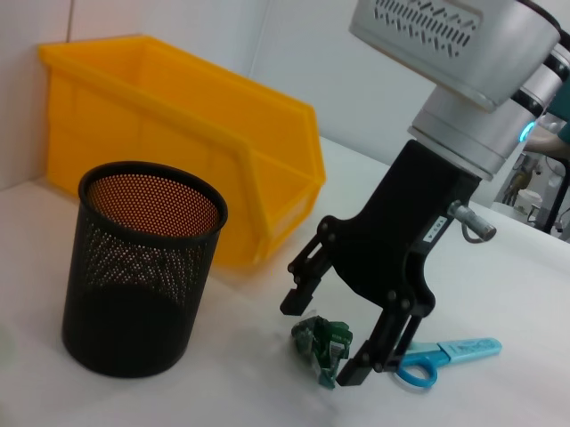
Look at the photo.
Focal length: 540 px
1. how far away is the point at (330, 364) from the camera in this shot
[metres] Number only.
0.360
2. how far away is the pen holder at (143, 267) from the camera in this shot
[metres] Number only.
0.284
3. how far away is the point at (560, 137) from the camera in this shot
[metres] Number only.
1.255
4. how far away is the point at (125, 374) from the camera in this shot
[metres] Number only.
0.319
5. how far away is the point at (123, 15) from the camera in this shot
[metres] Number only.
0.490
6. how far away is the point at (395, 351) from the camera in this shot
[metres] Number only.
0.333
